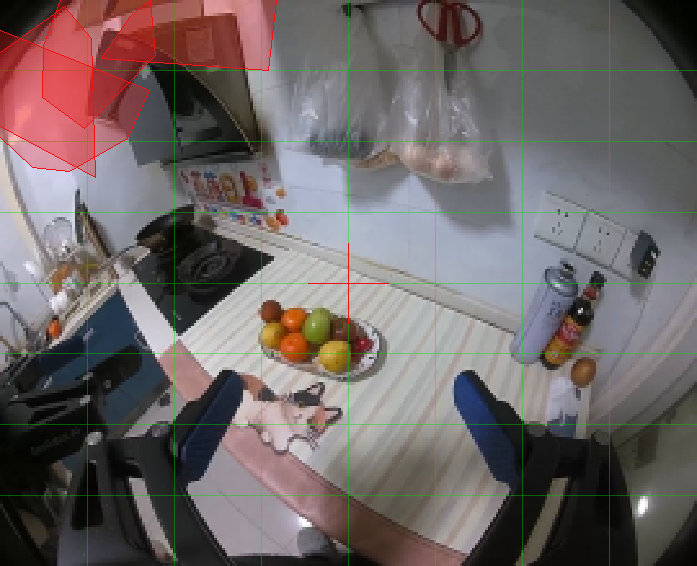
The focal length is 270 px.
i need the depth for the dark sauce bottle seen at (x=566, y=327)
The camera sees the dark sauce bottle seen at (x=566, y=327) at a depth of 0.390 meters.
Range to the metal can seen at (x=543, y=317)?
The metal can seen at (x=543, y=317) has a depth from the camera of 0.399 meters.
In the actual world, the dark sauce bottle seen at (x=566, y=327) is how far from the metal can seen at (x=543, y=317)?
The estimated distance from the metal can seen at (x=543, y=317) to the dark sauce bottle seen at (x=566, y=327) is 0.067 meters.
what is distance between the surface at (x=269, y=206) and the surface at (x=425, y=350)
distance from the surface at (x=269, y=206) to the surface at (x=425, y=350) is roughly 0.656 meters
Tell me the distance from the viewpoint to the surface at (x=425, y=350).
Along the camera's viewing axis, the surface at (x=425, y=350) is 0.552 meters out.
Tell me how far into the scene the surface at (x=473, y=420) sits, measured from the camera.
The distance from the camera to the surface at (x=473, y=420) comes out to 0.092 meters.
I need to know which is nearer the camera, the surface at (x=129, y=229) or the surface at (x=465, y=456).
Checking the surface at (x=129, y=229) against the surface at (x=465, y=456), the one with less depth is the surface at (x=465, y=456).
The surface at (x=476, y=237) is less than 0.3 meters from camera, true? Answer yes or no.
no
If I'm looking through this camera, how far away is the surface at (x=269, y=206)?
The picture puts the surface at (x=269, y=206) at a depth of 0.833 meters.
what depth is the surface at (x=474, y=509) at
In this image, the depth of the surface at (x=474, y=509) is roughly 0.300 meters.
